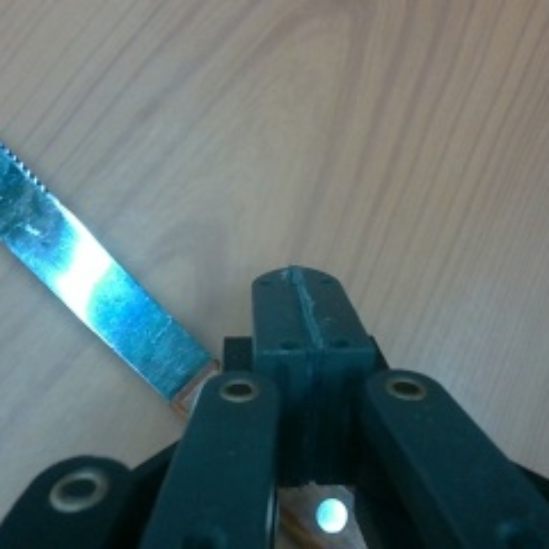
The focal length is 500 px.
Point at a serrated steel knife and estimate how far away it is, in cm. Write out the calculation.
Pixel: (24, 225)
Edge pixels: (4, 242), (52, 195)
Size in pixels = sqrt((52 - 4)**2 + (242 - 195)**2) = 67 px
Real size ~ 1.5 cm
Depth = focal length * real size / size in pixels = 500 * 1.5 / 67 = 11.2 cm
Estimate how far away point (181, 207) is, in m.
0.121
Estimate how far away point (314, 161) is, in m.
0.129
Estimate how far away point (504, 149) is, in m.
0.136
